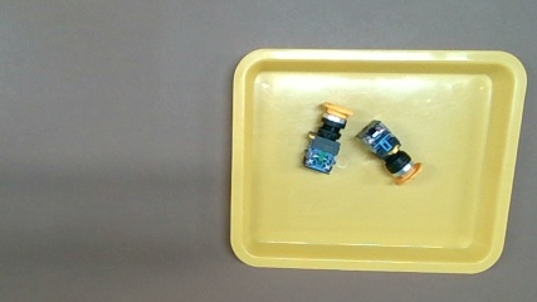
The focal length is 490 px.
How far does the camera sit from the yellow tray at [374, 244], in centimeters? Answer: 62.3 cm
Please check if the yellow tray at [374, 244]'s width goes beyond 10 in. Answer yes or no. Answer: yes
